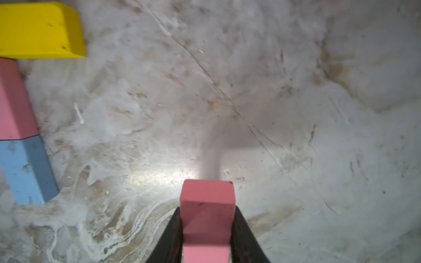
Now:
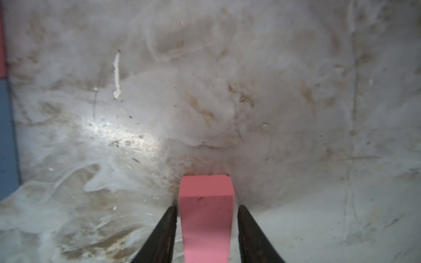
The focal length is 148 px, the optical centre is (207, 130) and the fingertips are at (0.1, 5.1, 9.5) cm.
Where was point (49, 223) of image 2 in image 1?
[79, 215]
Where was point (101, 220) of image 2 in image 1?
[104, 204]
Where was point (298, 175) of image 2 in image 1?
[202, 126]
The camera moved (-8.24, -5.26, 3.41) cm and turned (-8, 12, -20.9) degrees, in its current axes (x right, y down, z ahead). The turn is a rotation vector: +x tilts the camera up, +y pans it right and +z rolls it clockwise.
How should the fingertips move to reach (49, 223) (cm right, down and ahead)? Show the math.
In image 1: (79, 215)
Lens distortion: small
Without the rotation = (79, 215) rotated by (8, -12, 20.9) degrees = (-4, 142)
Parallax in y = 142 - 223 = -81 px
Pixels from centre = 142 - 130 = 12 px
Depth = (focal length · move down - pixels from centre · move ahead) / parallax = (148 · (-5.26) - 12 · 3.41) / (-81) = (-778.48 - 40.92) / (-81) = -819.4 / (-81) = 10.1 cm
Right of the camera ≈ -10.8 cm
Down from the camera ≈ 6.0 cm
From the fingertips = (right, down, depth) - fingertips = (-10.8, 6.0, 10.1) - (0.1, 5.1, 9.5) = (-10.9, 0.9, 0.6) cm
Would the fingertips close on that exact spot? no
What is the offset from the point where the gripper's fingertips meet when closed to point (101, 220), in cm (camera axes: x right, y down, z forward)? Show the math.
In image 1: (104, 204)
Lens distortion: small
Without the rotation = (104, 204) rotated by (8, -12, 20.9) degrees = (35, 139)
Parallax in y = 139 - 220 = -81 px
Pixels from centre = 139 - 130 = 9 px
Depth = (focal length · move down - pixels from centre · move ahead) / parallax = (148 · (-5.26) - 9 · 3.41) / (-81) = (-778.48 - 30.69) / (-81) = -809.17 / (-81) = 10.0 cm
Right of the camera ≈ -7.2 cm
Down from the camera ≈ 5.7 cm
From the fingertips = (right, down, depth) - fingertips = (-7.2, 5.7, 10.0) - (0.1, 5.1, 9.5) = (-7.3, 0.6, 0.5) cm
Would the fingertips close on that exact spot? no
